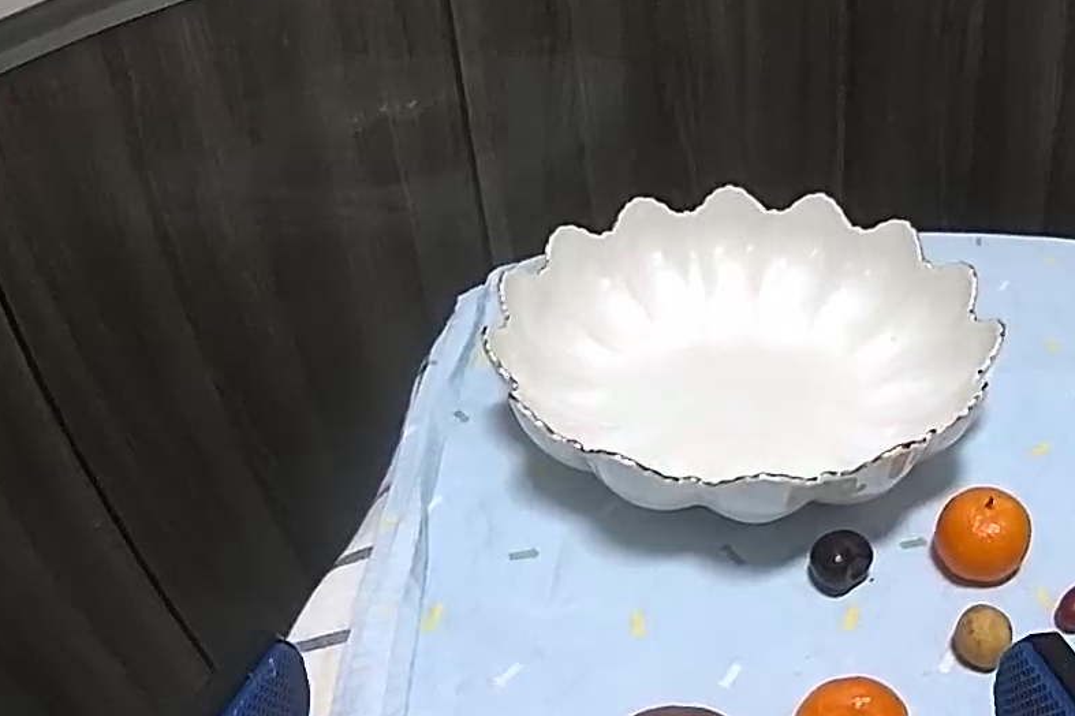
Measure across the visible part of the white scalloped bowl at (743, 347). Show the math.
True span ≈ 28.1 cm
Opposite edges: (486, 348), (997, 322)
Span in pixels = √((997 − 486)² + (348 − 322)²) = 512 px
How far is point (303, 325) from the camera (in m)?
0.646
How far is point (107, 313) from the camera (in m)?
0.537
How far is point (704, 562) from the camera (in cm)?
39.9
